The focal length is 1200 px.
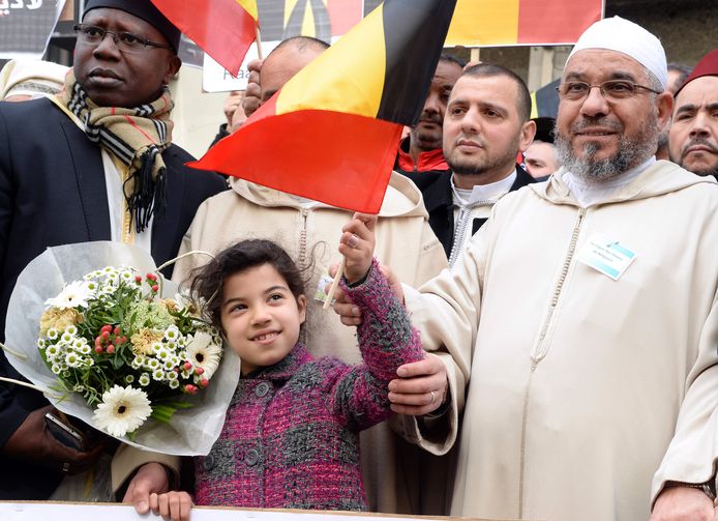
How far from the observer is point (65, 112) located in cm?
480

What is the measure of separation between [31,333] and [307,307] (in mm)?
1031

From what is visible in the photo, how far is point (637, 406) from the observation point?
13.1 feet

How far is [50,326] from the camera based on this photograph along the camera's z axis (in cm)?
404

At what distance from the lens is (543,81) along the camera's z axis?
10.9 meters

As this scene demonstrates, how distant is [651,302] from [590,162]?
0.67 meters

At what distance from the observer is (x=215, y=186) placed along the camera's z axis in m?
5.21

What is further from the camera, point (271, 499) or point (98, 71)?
point (98, 71)

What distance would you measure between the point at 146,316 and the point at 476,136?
2.08m

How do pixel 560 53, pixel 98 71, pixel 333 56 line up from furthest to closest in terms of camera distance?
pixel 560 53 → pixel 98 71 → pixel 333 56

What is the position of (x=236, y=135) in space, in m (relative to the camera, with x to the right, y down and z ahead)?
(-0.40, -0.40, 3.87)

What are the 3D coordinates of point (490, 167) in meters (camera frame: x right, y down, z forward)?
(0.61, -0.43, 5.55)

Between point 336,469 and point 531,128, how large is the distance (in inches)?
98.4

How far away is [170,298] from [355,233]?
32.3 inches

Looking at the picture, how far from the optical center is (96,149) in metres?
4.78

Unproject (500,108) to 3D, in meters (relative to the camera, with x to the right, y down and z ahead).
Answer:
(0.67, -0.72, 5.68)

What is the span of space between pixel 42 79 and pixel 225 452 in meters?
3.36

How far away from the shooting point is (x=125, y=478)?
4168 mm

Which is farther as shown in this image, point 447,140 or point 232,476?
point 447,140

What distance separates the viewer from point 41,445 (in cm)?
422

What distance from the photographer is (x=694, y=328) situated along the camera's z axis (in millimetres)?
4051

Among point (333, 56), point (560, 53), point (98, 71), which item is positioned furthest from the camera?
point (560, 53)

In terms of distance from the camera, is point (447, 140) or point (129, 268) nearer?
point (129, 268)
